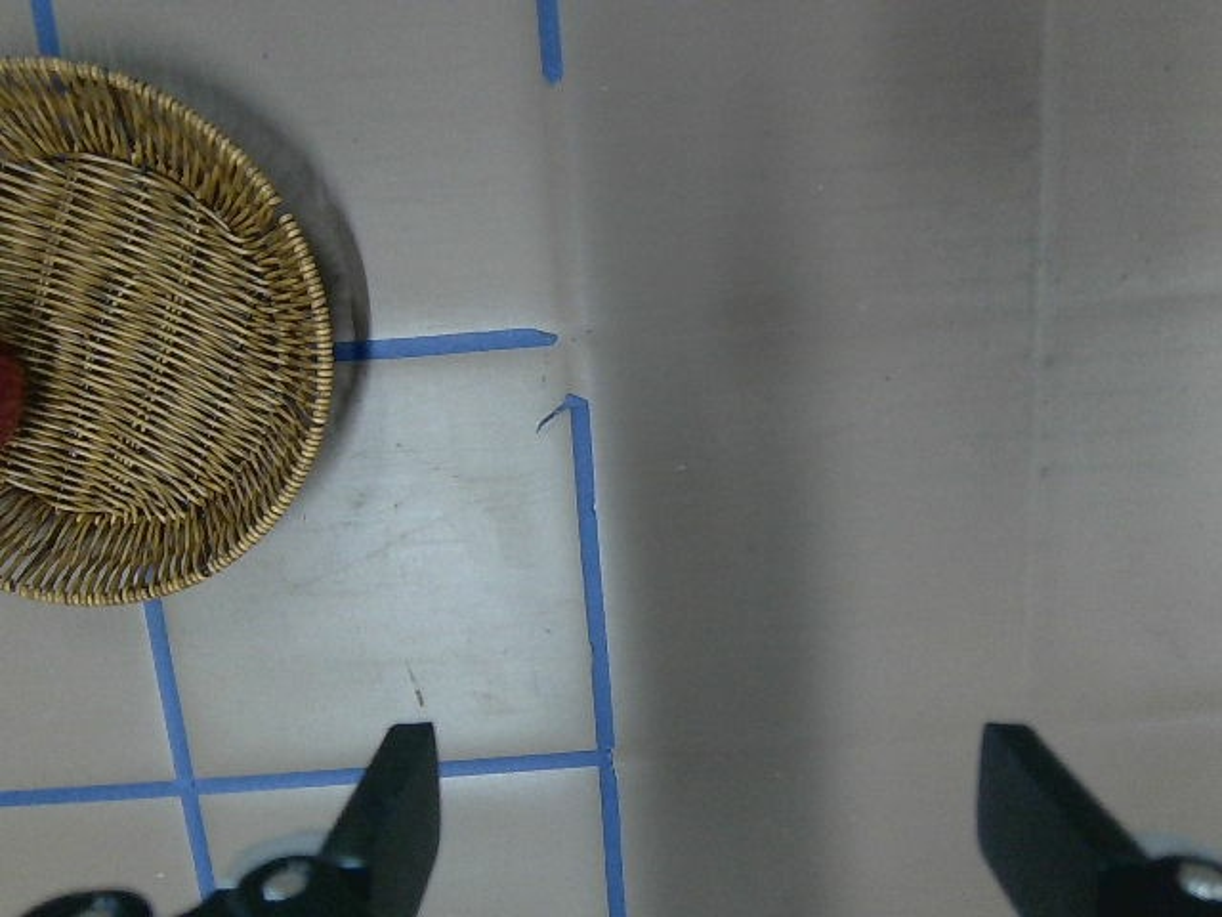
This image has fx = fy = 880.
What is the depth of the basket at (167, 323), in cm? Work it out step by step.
Actual size ≈ 22.7 cm
Edges: (166, 96), (166, 593)
Apparent size = 593 - 96 = 497 px
Distance from the camera = focal length × actual size / apparent size = 880 × 22.7 / 497 = 40.2 cm
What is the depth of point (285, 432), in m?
0.432
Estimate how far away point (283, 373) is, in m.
0.436
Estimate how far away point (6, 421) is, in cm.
41.1
